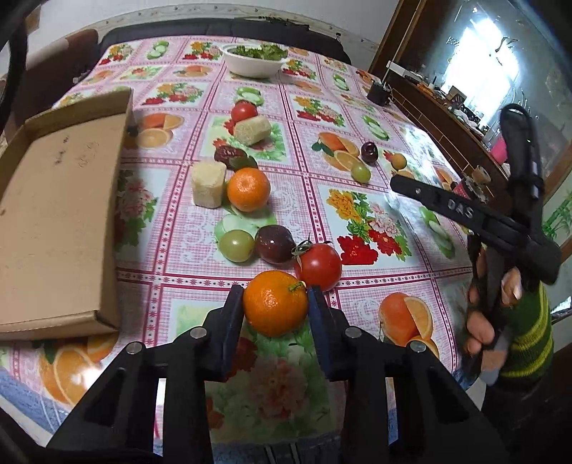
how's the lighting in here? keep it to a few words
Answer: bright, with glare at the upper right
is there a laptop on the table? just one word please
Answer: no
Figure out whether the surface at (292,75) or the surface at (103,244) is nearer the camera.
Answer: The surface at (103,244)
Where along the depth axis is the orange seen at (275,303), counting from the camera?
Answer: ~10.1 cm
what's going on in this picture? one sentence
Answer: a black gripper holds a small orange fruit over a table with a fruit and flower print cloth, where other round fruits, pale chunks, a brown box and a white bowl of greens are set out, with another black gripper at the right.
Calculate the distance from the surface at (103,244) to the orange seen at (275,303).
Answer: ~9.8 cm
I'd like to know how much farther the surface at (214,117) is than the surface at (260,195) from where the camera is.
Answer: ~9.3 cm
